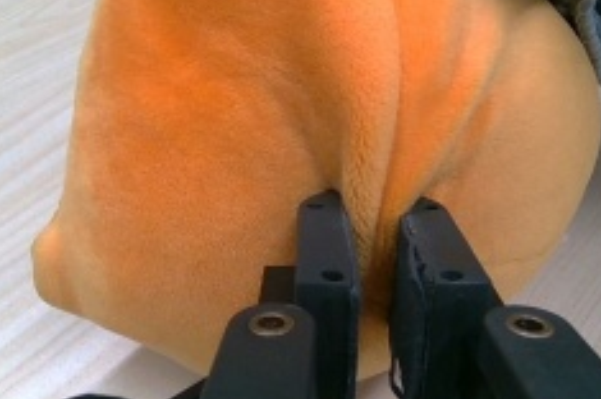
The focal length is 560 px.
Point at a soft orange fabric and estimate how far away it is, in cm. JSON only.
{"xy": [328, 52], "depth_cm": 9.0}
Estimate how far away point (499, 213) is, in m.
0.11
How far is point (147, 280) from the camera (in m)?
0.11
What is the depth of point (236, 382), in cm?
6.1
